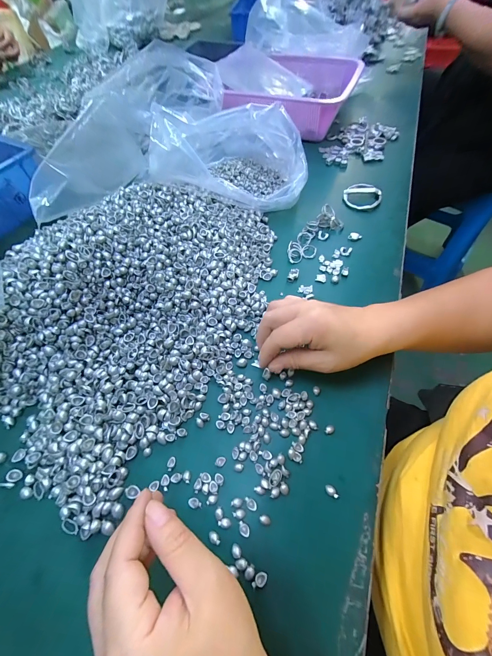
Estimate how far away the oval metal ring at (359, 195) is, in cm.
45.3
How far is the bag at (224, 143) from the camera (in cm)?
43.6
